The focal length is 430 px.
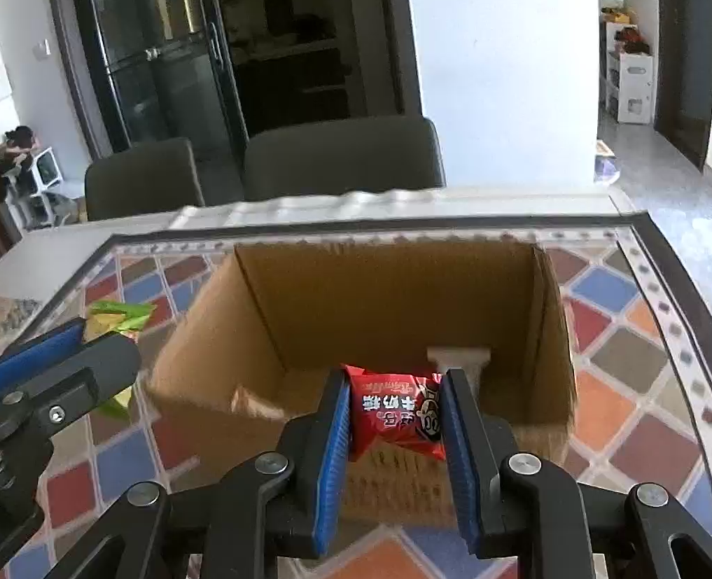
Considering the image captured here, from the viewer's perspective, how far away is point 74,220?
1708mm

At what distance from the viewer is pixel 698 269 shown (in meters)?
1.40

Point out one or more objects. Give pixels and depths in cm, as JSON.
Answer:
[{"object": "red snack packet", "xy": [396, 409], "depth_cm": 11.2}, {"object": "open cardboard box", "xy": [263, 316], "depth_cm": 36.5}]

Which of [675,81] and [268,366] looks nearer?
[268,366]

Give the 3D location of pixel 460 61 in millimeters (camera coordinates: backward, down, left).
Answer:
(-1177, -704, -313)

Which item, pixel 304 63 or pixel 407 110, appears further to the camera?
pixel 304 63

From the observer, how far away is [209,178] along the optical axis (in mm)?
1766

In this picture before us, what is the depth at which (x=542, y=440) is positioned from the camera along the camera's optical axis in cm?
16.1

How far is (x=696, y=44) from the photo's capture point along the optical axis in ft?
6.17

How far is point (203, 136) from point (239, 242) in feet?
4.16

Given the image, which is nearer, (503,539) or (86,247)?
(503,539)

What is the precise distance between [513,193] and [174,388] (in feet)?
1.86

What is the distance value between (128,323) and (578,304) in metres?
0.42

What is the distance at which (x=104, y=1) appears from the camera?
4.389 feet

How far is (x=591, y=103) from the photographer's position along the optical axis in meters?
1.16

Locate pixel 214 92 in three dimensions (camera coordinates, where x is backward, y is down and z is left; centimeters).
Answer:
(-155.1, -78.0, 58.7)

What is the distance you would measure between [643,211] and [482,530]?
62.7 centimetres

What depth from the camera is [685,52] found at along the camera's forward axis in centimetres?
204.2
